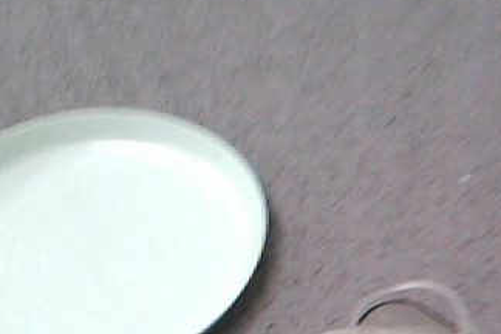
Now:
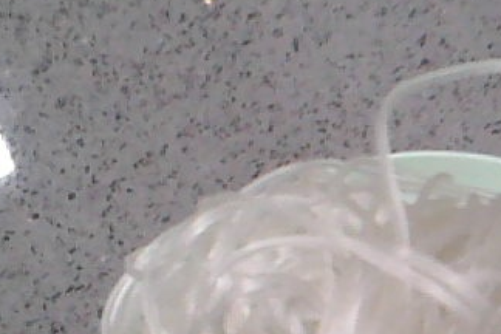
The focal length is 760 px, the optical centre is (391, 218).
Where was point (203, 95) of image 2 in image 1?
out of view
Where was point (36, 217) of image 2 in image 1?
out of view
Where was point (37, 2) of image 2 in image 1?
out of view
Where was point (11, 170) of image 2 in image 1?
out of view
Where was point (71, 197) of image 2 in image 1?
out of view
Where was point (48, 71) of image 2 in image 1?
out of view
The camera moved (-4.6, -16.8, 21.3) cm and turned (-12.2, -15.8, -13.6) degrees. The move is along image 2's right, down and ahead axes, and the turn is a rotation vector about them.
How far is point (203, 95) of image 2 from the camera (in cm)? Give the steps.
Same point in image 1: out of view, so can't triangulate
Depth ≈ 28.4 cm
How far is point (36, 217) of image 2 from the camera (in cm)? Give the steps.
Same point in image 1: out of view, so can't triangulate
Depth ≈ 26.1 cm
